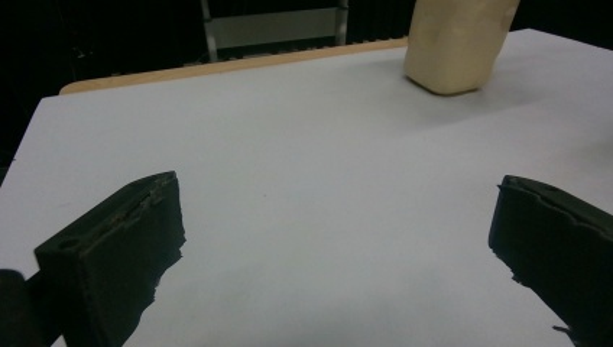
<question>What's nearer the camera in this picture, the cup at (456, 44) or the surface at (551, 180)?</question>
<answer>The surface at (551, 180) is closer.</answer>
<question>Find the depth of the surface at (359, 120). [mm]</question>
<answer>I'd say 319mm.</answer>
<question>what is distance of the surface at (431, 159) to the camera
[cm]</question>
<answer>About 26.9cm.</answer>
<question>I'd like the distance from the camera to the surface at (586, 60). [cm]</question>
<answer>Its depth is about 46.5cm.</answer>
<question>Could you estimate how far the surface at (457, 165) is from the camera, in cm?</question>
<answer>Looks like 26.2cm.</answer>
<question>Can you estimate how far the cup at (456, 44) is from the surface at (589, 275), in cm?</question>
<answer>Straight line: 31.9cm.</answer>
